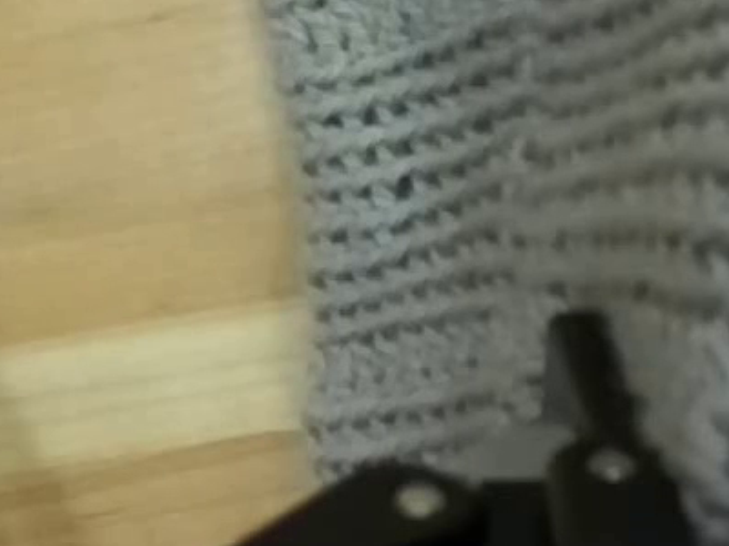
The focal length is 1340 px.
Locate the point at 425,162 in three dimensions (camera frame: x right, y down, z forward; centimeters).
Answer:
(1.1, -2.0, 23.7)

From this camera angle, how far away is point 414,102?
236mm

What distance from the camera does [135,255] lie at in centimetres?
26.2

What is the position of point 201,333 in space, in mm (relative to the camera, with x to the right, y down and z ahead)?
(-32, 12, 266)

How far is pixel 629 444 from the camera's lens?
13.3cm

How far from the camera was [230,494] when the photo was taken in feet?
0.90

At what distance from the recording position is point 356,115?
24.0cm

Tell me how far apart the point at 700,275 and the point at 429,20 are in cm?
10.3

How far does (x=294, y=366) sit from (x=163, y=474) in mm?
36

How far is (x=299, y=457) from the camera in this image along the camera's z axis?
27.1 centimetres

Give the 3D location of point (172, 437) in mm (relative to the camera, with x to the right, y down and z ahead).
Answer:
(-39, 33, 272)

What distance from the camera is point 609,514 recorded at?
11.7 centimetres

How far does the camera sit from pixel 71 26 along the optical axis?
0.823 ft

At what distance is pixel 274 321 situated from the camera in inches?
10.40

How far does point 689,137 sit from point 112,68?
0.13 meters

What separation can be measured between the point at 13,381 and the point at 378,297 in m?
0.08
